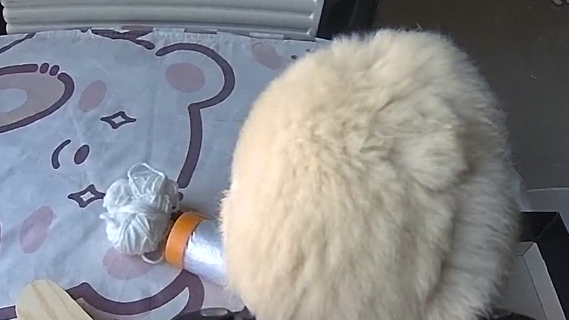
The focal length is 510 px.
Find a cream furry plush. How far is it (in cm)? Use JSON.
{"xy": [370, 212], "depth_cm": 10.5}
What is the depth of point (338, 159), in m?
0.11
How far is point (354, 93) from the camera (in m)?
0.12
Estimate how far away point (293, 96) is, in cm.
12.3
